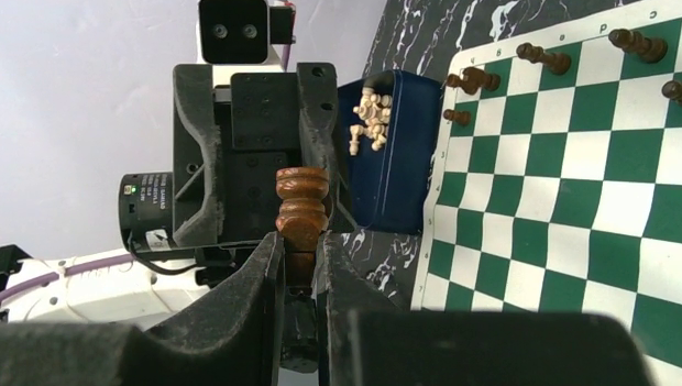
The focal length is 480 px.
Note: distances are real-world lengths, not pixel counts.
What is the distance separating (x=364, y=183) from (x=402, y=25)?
21.9 centimetres

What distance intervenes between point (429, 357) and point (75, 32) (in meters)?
0.719

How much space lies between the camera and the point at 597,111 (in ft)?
1.186

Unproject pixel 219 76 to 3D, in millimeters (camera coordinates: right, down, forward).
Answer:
(-73, -70, 282)

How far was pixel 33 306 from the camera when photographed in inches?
15.00

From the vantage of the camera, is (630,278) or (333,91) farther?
(630,278)

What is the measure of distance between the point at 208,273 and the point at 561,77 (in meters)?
0.327

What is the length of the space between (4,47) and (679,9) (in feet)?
2.356

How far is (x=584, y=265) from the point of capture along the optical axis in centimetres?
35.4

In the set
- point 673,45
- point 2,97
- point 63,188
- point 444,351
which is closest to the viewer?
point 444,351

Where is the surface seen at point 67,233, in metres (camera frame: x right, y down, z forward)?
(-0.428, 0.064, 0.731)

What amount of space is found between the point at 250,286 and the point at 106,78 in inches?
26.01

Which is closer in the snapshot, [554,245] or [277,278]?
[277,278]

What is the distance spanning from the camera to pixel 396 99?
52.3 cm

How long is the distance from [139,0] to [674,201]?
24.98 inches

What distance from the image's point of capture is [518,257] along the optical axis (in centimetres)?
41.0

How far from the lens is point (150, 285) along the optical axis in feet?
1.242

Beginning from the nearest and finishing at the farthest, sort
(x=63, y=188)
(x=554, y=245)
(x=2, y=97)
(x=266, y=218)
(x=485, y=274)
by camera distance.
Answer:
1. (x=266, y=218)
2. (x=554, y=245)
3. (x=485, y=274)
4. (x=2, y=97)
5. (x=63, y=188)

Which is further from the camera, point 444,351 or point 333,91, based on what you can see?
point 333,91

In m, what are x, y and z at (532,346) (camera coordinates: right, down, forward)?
(0.013, 0.011, 0.033)

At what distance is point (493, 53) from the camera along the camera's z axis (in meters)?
0.473

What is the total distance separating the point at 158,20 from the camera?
64.2cm

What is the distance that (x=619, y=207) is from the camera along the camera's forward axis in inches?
13.24
